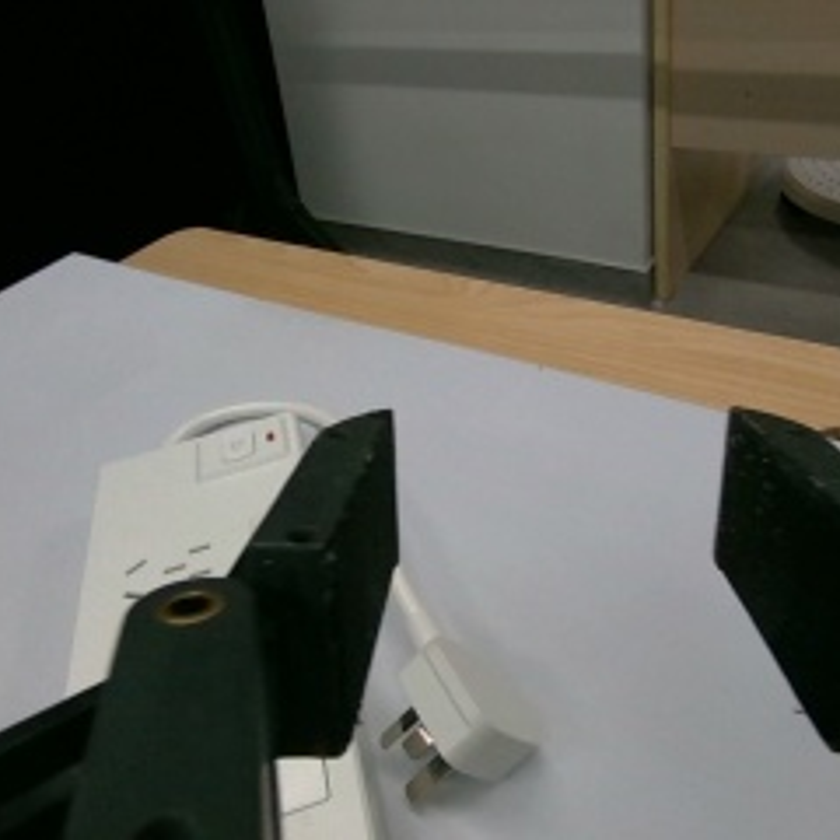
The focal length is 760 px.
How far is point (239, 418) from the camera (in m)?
0.373
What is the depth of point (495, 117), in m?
1.472
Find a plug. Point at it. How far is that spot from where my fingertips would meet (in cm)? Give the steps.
Where the fingertips would meet: pixel (556, 464), depth ≈ 11.2 cm
Plug: pixel (463, 729), depth ≈ 20.1 cm
Forward = object depth - fingertip depth = 20.1 - 11.2 = 8.9 cm
Right of the fingertips ≈ -1.7 cm
Down from the fingertips ≈ 7.6 cm
Straight-line distance = √(forward² + right² + down²) = √(8.9² + (-1.7)² + 7.6²) = 11.8 cm
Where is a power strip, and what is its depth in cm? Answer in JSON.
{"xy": [183, 498], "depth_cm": 30.0}
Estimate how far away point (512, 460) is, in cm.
32.9
